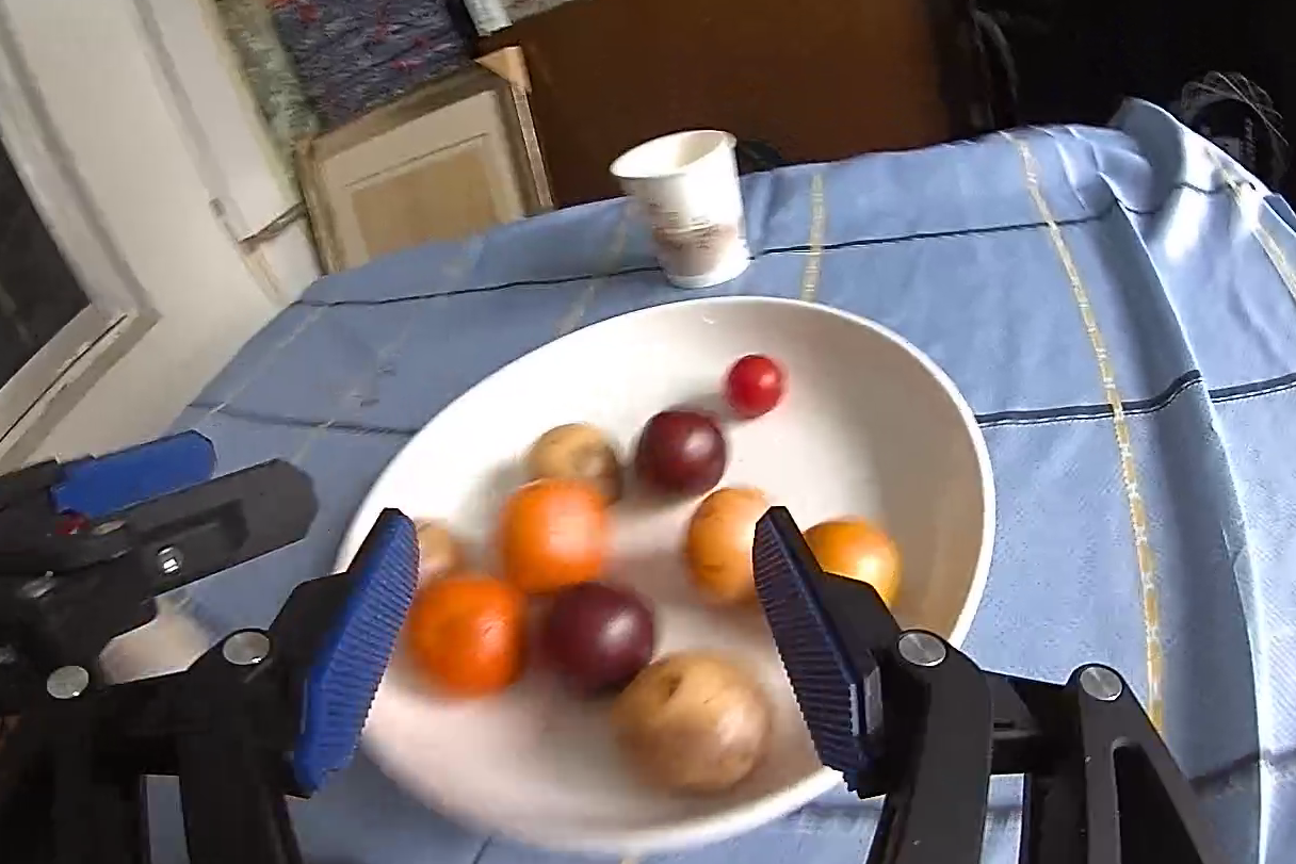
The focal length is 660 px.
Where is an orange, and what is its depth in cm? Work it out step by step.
Position in the image: (557, 518)
Edges: (499, 535), (609, 535)
Span in the image = 609 - 499 = 110 px
Physical span ≈ 3.8 cm
Distance = focal length × physical span / span in the image = 660 × 3.8 / 110 = 22.8 cm
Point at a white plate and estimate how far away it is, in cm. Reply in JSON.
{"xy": [871, 432], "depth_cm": 24.7}
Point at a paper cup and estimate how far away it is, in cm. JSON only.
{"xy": [681, 181], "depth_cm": 36.7}
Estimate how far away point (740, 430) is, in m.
0.288
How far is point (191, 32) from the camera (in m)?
1.234
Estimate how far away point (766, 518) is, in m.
0.114
